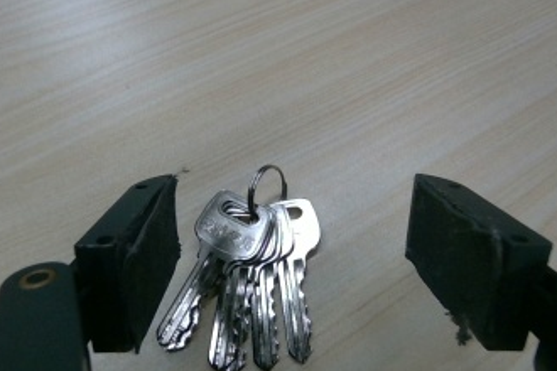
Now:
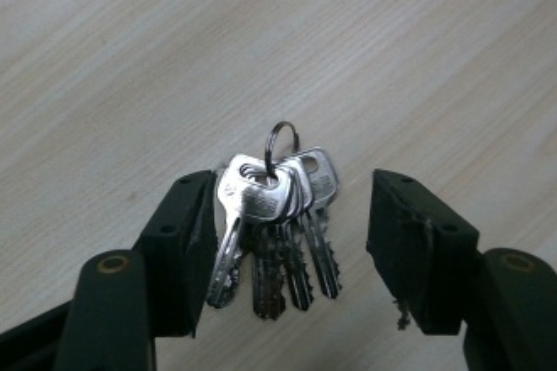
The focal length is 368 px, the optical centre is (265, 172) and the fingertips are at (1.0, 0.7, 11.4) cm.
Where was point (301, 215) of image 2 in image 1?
[278, 262]
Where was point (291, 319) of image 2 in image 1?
out of view
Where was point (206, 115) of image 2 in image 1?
[202, 156]
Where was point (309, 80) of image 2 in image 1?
[306, 141]
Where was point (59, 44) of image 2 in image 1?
[89, 84]
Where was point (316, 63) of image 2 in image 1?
[315, 127]
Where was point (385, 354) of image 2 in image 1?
out of view
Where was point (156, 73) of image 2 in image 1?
[166, 117]
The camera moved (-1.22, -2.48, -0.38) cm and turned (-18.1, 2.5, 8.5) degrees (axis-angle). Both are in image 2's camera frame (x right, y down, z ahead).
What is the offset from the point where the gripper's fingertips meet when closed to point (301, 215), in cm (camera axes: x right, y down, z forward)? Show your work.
Match in image 1: (278, 262)
Lens distortion: small
Without the rotation = (278, 262) rotated by (18.1, -2.5, -8.5) degrees = (266, 143)
Shift in y = 143 - 215 = -72 px
Pixels from centre = 143 - 172 = -29 px
Depth = (focal length × move down - pixels from centre × move ahead) / shift = (368 × (-2.48) - (-29) × (-0.38)) / (-72) = (-912.64 - 11.02) / (-72) = -923.66 / (-72) = 12.8 cm
Right of the camera = (x - centre x) × depth / focal length = (301 - 265) × 12.8 / 368 = 1.3 cm
Down from the camera = (y - centre y) × depth / focal length = (215 - 172) × 12.8 / 368 = 1.5 cm
Offset = (right, down, depth) - fingertips = (1.3, 1.5, 12.8) - (1.0, 0.7, 11.4) = (0.3, 0.8, 1.4) cm
Would the fingertips close on that exact spot? maybe
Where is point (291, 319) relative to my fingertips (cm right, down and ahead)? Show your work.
Match in image 1: out of view, so can't triangulate
Estimated depth ≈ 12.5 cm
Right of the camera = (x - centre x) × depth / focal length = (291 - 265) × 12.5 / 368 = 0.9 cm
Down from the camera = (y - centre y) × depth / focal length = (319 - 172) × 12.5 / 368 = 5.0 cm
Offset = (right, down, depth) - fingertips = (0.9, 5.0, 12.5) - (1.0, 0.7, 11.4) = (-0.1, 4.3, 1.1) cm
Would the fingertips close on that exact spot? no
